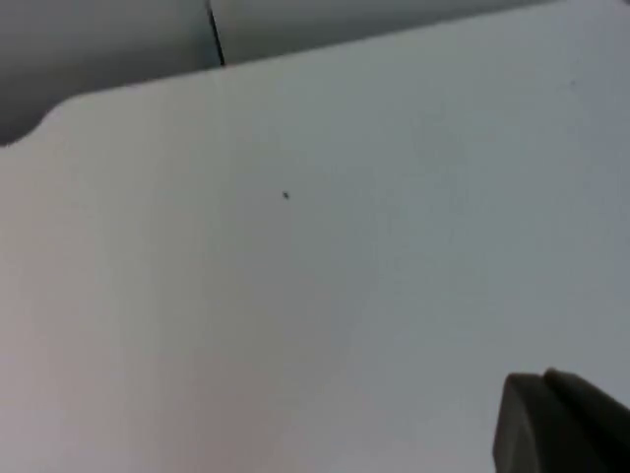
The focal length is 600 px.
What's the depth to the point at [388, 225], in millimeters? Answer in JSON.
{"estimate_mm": 469}
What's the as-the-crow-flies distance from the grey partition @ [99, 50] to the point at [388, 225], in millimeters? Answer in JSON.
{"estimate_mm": 275}
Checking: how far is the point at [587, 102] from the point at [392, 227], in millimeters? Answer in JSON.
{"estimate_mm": 192}
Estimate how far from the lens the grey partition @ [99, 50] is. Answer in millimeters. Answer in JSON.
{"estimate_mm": 495}
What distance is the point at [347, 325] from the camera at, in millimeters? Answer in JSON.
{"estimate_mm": 449}
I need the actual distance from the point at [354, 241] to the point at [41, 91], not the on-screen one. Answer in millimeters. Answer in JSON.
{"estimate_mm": 307}
